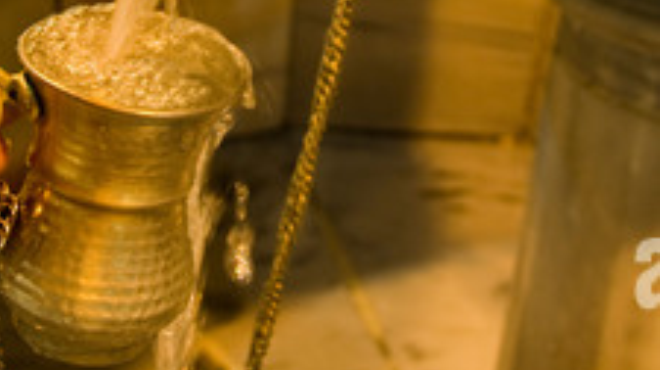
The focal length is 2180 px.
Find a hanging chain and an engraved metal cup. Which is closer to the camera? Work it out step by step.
Hanging chain: pixel (300, 165), depth ~ 79.6 cm
Engraved metal cup: pixel (110, 212), depth ~ 72.0 cm
Depths: 72.0 < 79.6
Answer: engraved metal cup
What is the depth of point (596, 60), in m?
0.93
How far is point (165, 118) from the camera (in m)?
0.69
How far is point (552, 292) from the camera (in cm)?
98.4
